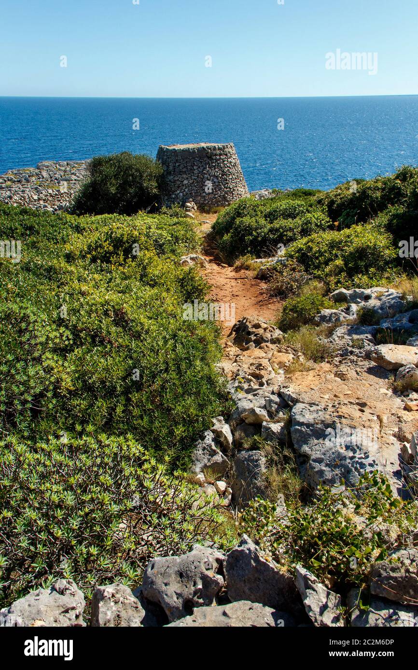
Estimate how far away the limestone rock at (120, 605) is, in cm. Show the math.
Opposite edges: (91, 610), (144, 610)
Actual span ≈ 35.1 cm
Span in the image = 144 - 91 = 53 px
Focal length ≈ 410 px
Depth = focal length · actual span / span in the image = 410 · 35.1 / 53 = 271.5 cm
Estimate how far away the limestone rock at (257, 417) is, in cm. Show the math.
Opposite edges: (241, 417), (268, 417)
Actual span ≈ 39.2 cm
Span in the image = 268 - 241 = 27 px
Depth = focal length · actual span / span in the image = 410 · 39.2 / 27 = 595.3 cm
